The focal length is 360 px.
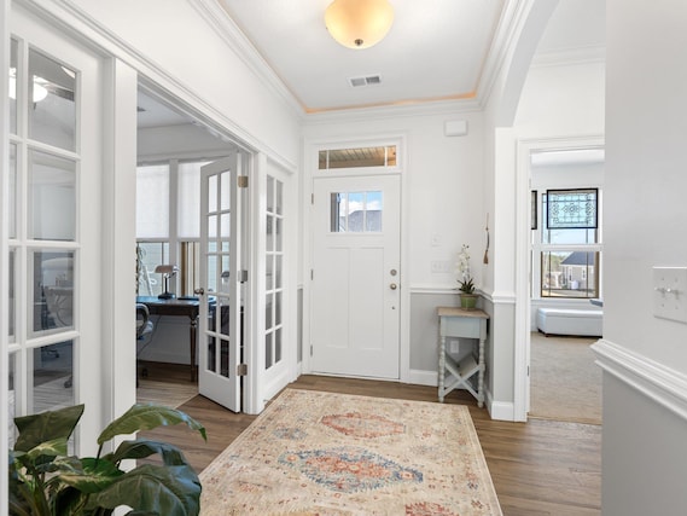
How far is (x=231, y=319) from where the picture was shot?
9.42 ft

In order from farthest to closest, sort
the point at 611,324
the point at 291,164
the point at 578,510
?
1. the point at 291,164
2. the point at 578,510
3. the point at 611,324

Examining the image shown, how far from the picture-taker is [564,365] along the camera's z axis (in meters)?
4.26

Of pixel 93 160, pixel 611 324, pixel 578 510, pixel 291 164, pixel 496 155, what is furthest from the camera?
pixel 291 164

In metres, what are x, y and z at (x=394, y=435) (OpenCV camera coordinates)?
(0.34, 1.21, 2.46)

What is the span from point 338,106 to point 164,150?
2.10 metres

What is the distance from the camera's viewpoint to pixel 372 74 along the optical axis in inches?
115

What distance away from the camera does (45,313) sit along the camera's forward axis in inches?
51.6

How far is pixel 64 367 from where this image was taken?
139 centimetres

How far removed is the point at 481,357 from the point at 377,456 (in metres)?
1.29

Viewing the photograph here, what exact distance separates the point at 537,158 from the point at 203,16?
581cm

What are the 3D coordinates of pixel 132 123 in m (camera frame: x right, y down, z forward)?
(-0.93, -0.59, 1.59)

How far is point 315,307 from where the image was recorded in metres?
3.74

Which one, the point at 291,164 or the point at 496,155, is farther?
the point at 291,164

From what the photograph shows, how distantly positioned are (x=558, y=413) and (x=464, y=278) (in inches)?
51.3

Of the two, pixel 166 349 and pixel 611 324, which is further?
pixel 166 349

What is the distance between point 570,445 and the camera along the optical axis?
2.38 m

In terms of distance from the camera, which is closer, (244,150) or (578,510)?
(578,510)

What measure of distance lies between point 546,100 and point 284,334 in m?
2.92

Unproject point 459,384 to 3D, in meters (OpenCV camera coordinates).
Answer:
(0.98, 1.07, 3.05)

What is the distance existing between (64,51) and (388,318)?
9.81ft

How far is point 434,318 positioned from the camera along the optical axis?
345cm

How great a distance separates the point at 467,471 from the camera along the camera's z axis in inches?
80.9
